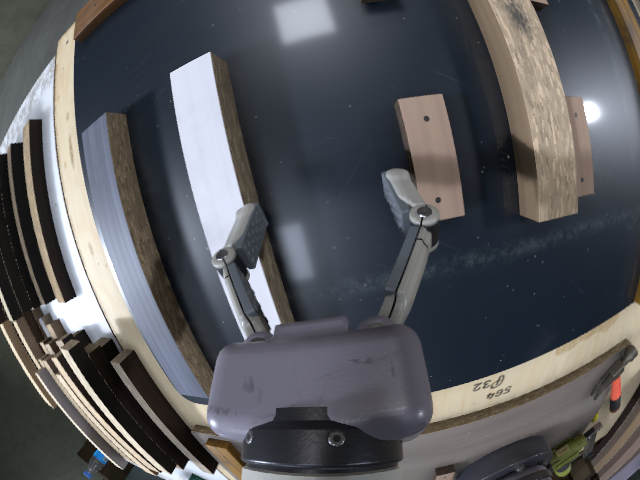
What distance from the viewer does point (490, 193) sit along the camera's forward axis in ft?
0.588

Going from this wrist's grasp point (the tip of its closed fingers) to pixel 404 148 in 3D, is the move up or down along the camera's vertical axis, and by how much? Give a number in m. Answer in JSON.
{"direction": "up", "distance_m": 0.053}

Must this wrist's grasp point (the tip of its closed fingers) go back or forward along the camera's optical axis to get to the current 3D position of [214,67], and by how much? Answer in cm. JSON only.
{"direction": "forward", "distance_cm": 2.5}

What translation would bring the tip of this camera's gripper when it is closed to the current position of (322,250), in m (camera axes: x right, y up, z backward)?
(0.001, -0.024, -0.082)

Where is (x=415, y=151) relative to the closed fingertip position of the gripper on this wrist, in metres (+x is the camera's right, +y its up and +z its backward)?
(0.065, 0.045, -0.035)

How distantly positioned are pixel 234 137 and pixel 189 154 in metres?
0.037

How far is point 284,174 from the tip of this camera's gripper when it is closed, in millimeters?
83

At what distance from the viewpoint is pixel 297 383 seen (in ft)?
0.168

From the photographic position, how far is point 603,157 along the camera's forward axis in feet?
0.475

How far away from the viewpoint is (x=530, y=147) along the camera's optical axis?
0.463 feet

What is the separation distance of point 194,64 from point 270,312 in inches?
8.08

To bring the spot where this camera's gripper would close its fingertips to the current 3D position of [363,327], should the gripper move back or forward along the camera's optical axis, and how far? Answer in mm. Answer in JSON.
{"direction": "back", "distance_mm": 62}

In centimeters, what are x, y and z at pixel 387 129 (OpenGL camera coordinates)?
(5.0, 8.2, -17.8)

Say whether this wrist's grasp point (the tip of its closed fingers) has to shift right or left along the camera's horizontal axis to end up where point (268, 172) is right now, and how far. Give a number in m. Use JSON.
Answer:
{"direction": "left", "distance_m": 0.041}

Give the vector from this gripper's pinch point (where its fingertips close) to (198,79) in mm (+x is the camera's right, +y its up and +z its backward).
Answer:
(-92, 104, -26)

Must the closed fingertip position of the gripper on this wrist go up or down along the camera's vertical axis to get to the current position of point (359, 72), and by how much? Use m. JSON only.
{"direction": "up", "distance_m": 0.111}

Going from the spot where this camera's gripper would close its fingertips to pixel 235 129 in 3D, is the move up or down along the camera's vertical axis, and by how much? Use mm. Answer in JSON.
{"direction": "up", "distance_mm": 69}

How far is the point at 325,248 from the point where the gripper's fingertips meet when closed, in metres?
0.085

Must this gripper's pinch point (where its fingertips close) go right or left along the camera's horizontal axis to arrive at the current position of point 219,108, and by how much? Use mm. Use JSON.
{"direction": "left", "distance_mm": 72}

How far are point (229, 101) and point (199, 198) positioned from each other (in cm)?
7.9
